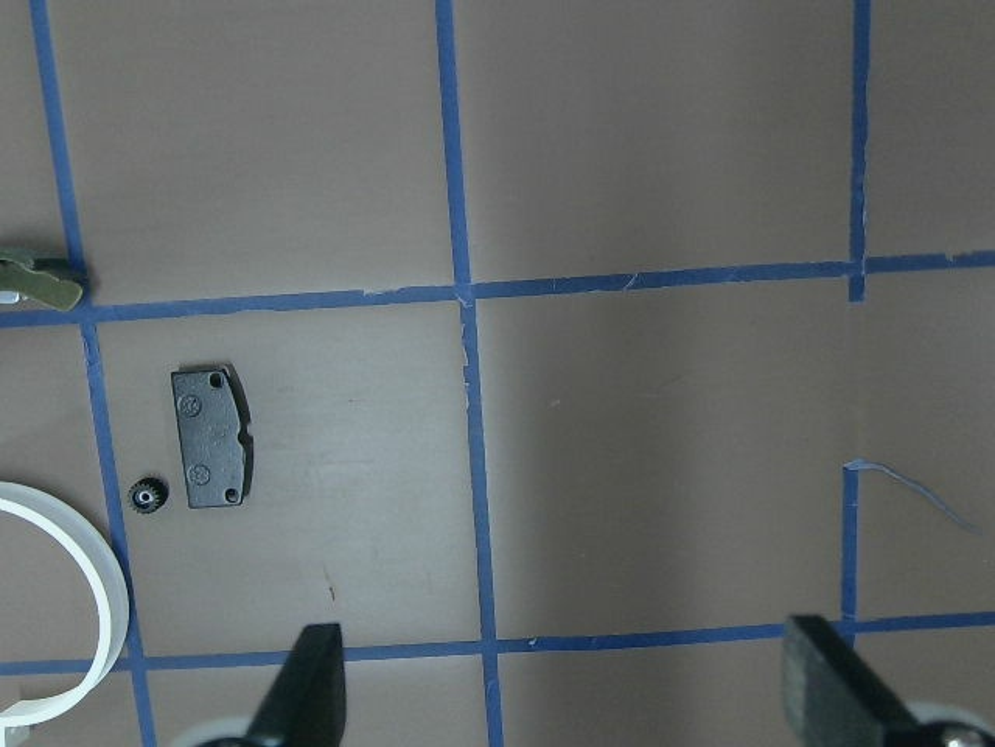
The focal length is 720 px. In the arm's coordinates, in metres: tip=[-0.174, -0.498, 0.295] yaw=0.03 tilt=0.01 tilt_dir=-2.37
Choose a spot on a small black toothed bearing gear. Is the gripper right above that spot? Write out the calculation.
Small black toothed bearing gear: pixel (146, 497)
Going straight down, the gripper lands at: (526, 411)
Offset right in the image ≈ -0.247 m
Offset up in the image ≈ -0.051 m
Image right, in the arm's axes = (cos(yaw), sin(yaw)) = (cos(0.03), sin(0.03)) = (1.000, 0.030)
Image up, in the arm's axes = (-sin(yaw), cos(yaw)) = (-0.030, 1.000)
Move = offset right · image right + offset up · image up = -0.247 · (1.000, 0.030) + (-0.051) · (-0.030, 1.000) = (-0.245, -0.058) m
New position = tip + move = (-0.174, -0.498) + (-0.245, -0.058) = (-0.419, -0.556) m
Distance to move = √((-0.245)² + (-0.058)²) = 0.252 m
Lined up (within 0.02 m)? 0.252 ≥ 0.02, so no
